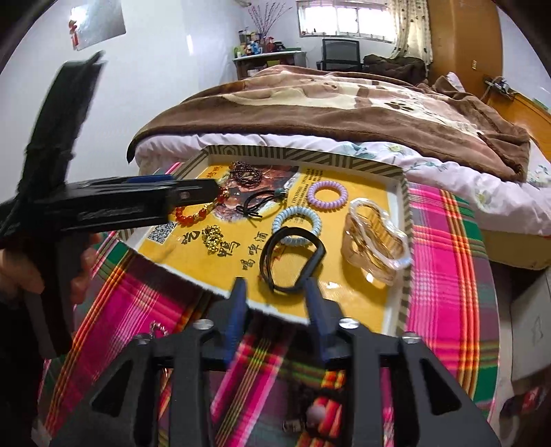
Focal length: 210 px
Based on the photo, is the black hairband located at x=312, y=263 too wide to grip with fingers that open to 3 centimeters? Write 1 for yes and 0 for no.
1

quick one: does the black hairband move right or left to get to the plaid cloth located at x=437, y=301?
right

